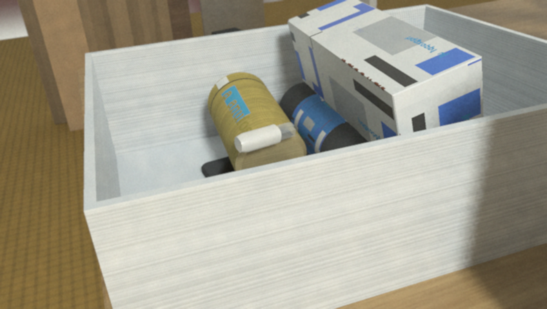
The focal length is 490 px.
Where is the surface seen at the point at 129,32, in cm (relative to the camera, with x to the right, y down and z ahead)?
(-73.7, -62.8, 251.1)

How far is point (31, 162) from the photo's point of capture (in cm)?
221.3

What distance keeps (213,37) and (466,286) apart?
34.6 centimetres

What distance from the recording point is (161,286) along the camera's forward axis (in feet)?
0.913

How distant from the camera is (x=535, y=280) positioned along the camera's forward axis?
0.347 meters

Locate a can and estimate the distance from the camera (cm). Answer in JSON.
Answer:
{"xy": [246, 112], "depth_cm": 43.8}

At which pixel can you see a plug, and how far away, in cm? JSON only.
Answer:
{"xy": [264, 137], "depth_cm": 39.0}

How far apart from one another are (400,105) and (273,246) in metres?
0.132

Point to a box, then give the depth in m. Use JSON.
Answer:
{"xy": [385, 70], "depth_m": 0.360}

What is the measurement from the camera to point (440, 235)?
1.105 feet

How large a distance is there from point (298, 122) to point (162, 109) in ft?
0.509

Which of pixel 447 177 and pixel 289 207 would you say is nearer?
pixel 289 207

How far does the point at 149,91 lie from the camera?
52.7cm

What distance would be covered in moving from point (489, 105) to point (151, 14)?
2.268 meters

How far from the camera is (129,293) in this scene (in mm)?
273

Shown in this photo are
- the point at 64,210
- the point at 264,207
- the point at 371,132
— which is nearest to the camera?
the point at 264,207

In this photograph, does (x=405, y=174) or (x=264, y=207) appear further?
(x=405, y=174)

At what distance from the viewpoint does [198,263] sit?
28.0cm

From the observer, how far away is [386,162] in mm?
292

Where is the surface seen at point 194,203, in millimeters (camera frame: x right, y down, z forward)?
(-42, 26, 261)
